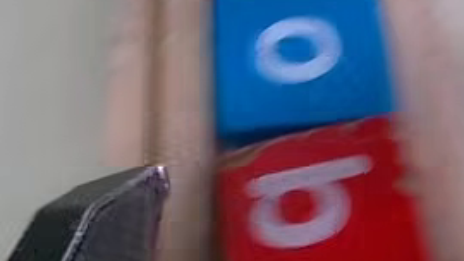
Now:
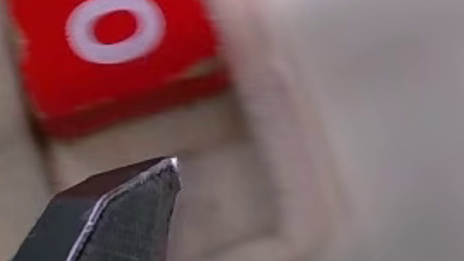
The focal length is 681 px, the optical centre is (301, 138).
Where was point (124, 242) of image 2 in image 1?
on the gripper
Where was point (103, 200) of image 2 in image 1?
on the gripper
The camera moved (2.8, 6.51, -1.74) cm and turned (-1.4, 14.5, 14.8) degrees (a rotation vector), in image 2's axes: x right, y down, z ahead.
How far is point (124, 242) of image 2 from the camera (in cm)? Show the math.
Same point in image 1: it moves with the camera, so can't triangulate
Estimated depth: about 8.0 cm
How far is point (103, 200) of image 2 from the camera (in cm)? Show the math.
Same point in image 1: it moves with the camera, so can't triangulate
Estimated depth: about 7.7 cm
